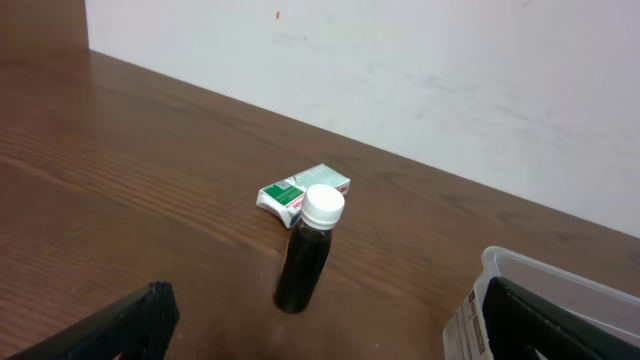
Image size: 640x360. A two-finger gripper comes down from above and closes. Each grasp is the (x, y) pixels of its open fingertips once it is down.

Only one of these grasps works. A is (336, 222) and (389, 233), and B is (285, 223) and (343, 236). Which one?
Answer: B

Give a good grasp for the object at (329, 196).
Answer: [[282, 218], [345, 240]]

